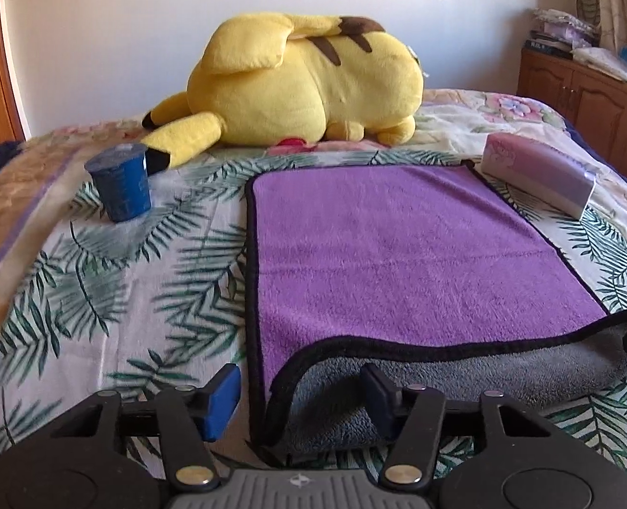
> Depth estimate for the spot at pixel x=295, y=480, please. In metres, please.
approx. 0.055 m
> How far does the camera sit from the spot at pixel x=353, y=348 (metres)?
approx. 0.154 m
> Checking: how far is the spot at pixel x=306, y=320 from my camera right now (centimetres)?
approx. 20.8 cm
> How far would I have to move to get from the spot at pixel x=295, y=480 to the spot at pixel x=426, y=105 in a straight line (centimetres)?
approx. 84.4 cm
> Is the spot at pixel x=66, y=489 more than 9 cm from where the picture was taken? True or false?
false
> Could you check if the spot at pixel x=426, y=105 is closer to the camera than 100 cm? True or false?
true
